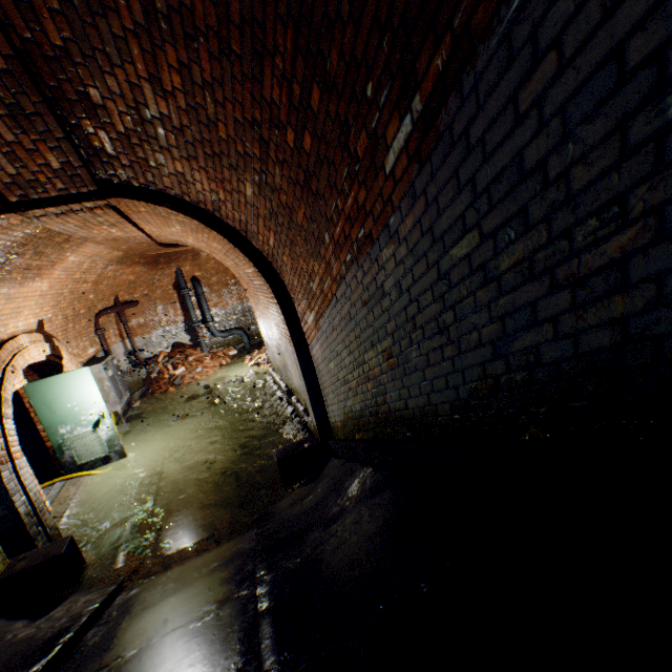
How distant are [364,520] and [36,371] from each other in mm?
7640

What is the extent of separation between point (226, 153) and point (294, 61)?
136cm

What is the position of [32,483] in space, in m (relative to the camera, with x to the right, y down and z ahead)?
(-4.38, 2.12, 4.84)

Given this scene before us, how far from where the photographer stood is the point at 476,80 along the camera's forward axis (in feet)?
4.12

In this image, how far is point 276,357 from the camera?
861 centimetres

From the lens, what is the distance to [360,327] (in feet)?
9.81

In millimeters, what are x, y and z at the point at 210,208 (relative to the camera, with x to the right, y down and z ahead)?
(-1539, -1565, 4121)

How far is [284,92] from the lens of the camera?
2.34 meters

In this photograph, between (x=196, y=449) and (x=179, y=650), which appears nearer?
(x=179, y=650)

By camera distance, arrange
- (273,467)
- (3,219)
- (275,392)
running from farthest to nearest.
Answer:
(275,392) → (273,467) → (3,219)

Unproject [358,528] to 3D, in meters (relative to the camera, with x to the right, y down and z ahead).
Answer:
(0.17, 1.43, 2.50)

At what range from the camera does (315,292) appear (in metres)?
3.79

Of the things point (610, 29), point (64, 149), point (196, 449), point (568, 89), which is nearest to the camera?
point (610, 29)

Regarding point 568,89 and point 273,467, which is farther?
point 273,467

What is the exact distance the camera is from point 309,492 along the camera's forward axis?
14.3 feet

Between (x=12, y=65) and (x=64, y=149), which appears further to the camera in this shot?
(x=64, y=149)

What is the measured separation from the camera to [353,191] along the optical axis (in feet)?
7.57

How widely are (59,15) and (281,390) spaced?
7.44 metres

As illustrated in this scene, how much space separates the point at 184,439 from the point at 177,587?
5.23 meters

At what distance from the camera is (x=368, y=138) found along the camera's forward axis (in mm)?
1951

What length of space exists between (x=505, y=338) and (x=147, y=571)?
5.39 metres

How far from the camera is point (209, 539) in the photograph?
464cm

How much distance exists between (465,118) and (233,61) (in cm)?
192
